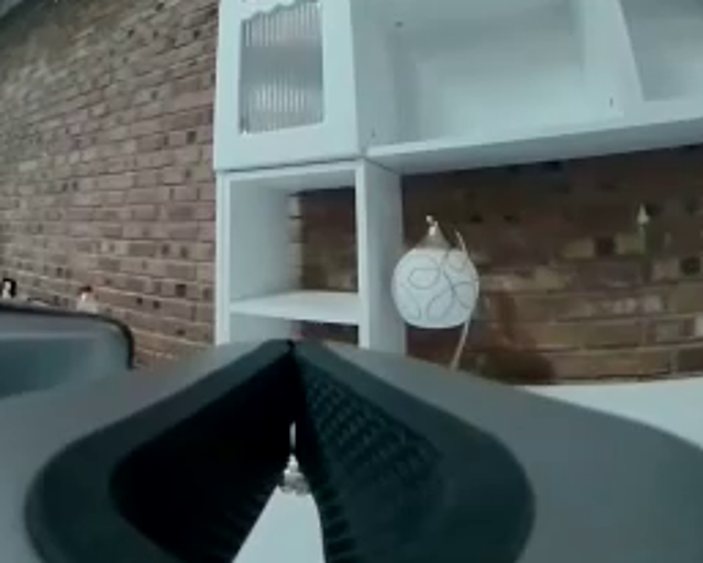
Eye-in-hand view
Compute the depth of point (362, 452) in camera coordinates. That's 8.9 centimetres.
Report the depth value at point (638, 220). Depth: 74.6 centimetres.
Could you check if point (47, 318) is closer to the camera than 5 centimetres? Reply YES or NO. NO.
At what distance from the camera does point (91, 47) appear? Estimated at 130.9 centimetres.
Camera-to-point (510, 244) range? Depth: 84.6 centimetres.
